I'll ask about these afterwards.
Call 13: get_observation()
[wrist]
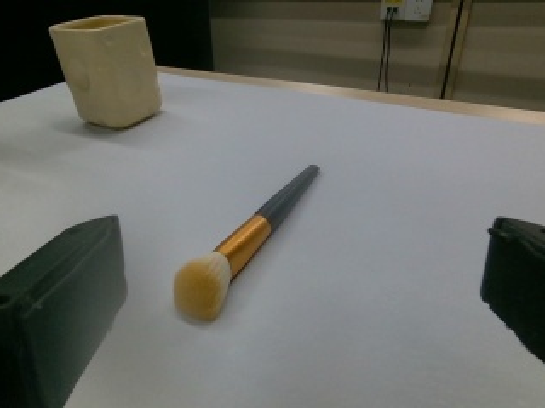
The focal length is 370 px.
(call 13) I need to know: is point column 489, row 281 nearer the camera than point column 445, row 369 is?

Yes.

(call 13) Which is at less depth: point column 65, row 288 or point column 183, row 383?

Point column 65, row 288.

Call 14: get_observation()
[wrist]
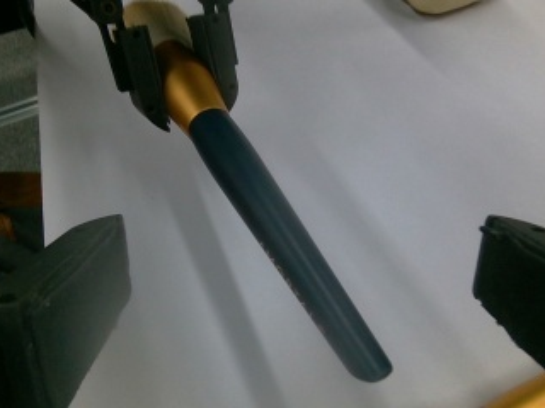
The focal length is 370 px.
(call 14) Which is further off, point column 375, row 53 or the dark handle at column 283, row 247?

Point column 375, row 53.

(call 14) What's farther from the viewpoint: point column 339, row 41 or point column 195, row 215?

Point column 339, row 41.

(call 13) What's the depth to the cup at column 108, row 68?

About 15.0 in.

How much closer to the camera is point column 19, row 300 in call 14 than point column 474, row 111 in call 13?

15.4 in.

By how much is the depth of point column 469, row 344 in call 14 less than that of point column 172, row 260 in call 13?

2.7 in.

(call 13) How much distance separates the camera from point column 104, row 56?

About 14.7 in.

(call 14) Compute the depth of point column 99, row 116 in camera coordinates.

About 10.2 in.

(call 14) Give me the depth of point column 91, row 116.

About 10.2 in.

